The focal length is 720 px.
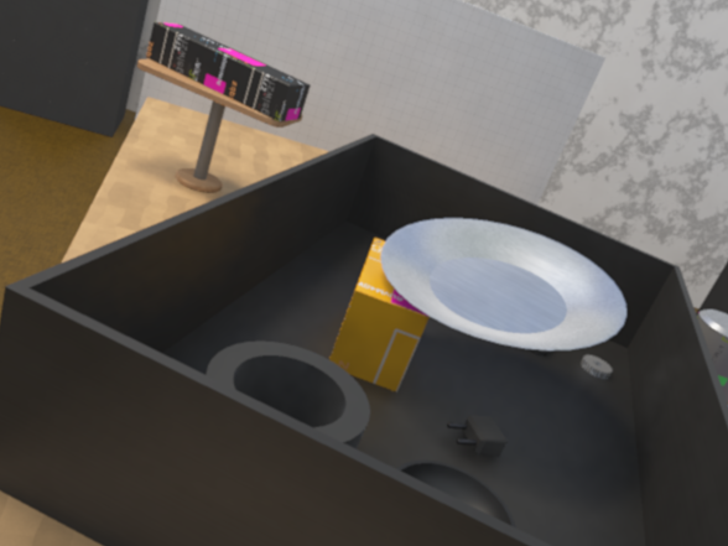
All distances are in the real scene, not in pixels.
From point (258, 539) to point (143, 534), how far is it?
65 millimetres

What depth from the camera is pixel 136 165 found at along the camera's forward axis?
864 mm

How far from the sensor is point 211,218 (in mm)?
519

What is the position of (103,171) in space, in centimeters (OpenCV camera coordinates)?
(-88.4, -34.5, 249.2)

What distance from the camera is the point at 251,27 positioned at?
3.616ft

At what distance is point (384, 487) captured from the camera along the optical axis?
1.038 ft

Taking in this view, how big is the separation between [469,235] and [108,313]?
1.202ft

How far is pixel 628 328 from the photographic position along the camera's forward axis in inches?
33.79

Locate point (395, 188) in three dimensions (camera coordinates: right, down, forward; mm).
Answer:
(40, -105, 895)

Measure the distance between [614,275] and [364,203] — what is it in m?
0.319

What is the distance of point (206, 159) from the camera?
33.81 inches

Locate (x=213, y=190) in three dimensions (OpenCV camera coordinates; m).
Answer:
(-0.178, -0.098, 0.863)

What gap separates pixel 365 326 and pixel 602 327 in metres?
0.192

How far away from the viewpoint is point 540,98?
3.980 ft

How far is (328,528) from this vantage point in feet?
1.091

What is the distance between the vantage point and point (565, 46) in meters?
1.178
